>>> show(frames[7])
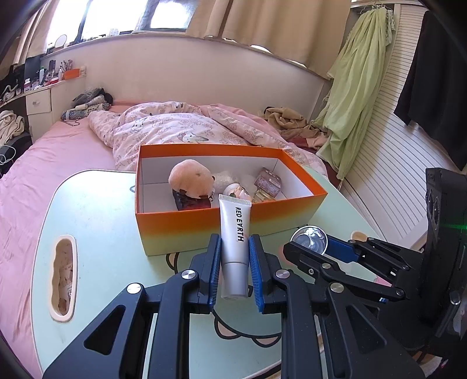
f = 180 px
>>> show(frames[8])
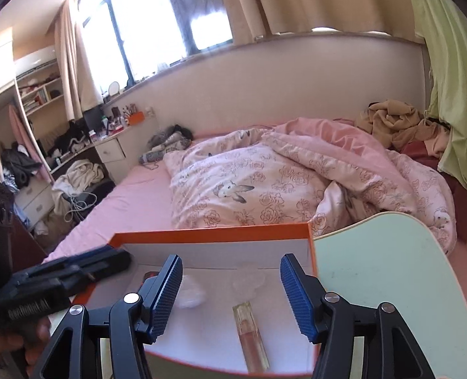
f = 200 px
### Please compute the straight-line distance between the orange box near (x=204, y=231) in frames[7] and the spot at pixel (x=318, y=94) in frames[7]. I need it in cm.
143.8

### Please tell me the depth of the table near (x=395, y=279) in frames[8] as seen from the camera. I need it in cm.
14.7

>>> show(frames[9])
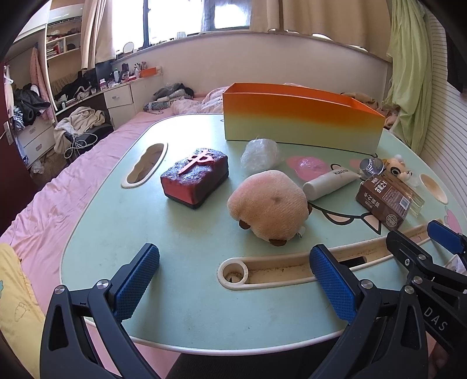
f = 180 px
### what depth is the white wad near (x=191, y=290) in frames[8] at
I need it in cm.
21.1

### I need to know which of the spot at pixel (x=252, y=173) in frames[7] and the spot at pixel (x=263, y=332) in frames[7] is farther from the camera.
spot at pixel (x=252, y=173) in frames[7]

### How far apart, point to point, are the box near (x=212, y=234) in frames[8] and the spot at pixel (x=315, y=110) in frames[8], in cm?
108.3

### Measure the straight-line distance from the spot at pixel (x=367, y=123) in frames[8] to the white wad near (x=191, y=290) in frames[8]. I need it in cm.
100.5

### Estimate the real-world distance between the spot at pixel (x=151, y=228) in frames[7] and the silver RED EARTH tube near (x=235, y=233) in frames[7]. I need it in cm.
7.8

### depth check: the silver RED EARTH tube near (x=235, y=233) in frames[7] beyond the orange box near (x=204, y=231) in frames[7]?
No

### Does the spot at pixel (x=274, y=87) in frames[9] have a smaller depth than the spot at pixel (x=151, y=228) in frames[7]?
No

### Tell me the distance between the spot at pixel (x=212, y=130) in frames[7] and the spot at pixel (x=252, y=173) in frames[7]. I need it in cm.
25.2

